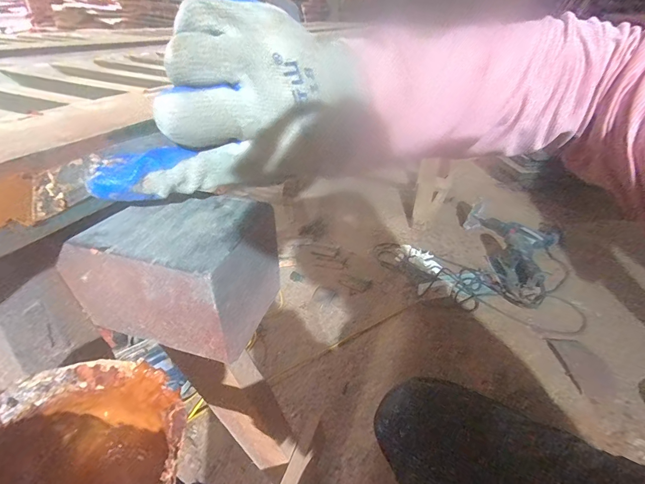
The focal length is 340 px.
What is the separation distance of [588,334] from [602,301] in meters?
0.209

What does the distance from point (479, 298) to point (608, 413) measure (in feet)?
1.352

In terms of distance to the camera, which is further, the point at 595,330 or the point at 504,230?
the point at 504,230

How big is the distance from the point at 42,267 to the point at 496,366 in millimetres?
994

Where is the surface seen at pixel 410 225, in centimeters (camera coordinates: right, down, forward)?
(38.6, -7.2, 151.8)

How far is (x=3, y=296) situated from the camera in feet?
0.565

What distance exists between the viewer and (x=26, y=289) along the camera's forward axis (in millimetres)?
177

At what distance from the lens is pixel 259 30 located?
162 millimetres

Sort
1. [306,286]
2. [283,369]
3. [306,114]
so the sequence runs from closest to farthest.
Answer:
[306,114], [283,369], [306,286]

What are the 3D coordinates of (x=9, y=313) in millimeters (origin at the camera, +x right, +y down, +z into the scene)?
(-159, 36, 175)

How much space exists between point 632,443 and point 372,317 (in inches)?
25.11

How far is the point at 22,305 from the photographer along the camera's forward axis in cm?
17.7

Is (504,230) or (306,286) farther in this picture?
(504,230)

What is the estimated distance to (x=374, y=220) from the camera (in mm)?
1487

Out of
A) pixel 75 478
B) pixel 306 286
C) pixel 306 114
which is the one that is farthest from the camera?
pixel 306 286

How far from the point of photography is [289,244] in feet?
4.476

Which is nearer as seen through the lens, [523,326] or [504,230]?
[523,326]

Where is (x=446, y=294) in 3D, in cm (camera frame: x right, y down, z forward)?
(39.9, 17.1, 110.9)

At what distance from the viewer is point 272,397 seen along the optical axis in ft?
1.507

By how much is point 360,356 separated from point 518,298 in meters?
0.567

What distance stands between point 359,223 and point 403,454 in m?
1.043

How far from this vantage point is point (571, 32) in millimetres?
250

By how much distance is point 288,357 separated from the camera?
3.061 ft
